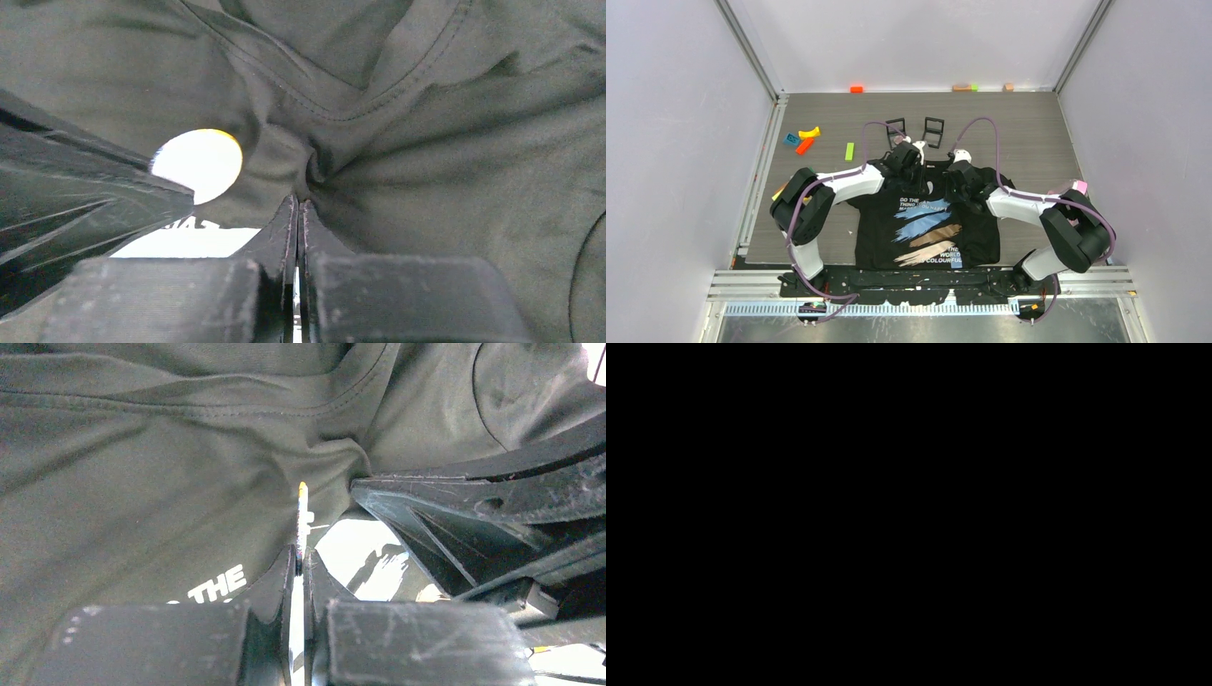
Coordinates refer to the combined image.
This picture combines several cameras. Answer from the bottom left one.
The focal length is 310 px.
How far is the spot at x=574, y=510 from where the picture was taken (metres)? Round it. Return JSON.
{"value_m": 0.09}
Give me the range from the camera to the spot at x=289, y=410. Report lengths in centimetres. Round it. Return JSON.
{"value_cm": 16}
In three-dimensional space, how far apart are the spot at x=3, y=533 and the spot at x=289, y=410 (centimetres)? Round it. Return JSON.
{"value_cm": 13}
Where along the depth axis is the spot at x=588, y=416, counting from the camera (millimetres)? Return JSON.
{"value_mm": 246}
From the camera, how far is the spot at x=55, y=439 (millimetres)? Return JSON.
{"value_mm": 122}
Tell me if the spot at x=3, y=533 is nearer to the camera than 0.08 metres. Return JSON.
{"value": false}
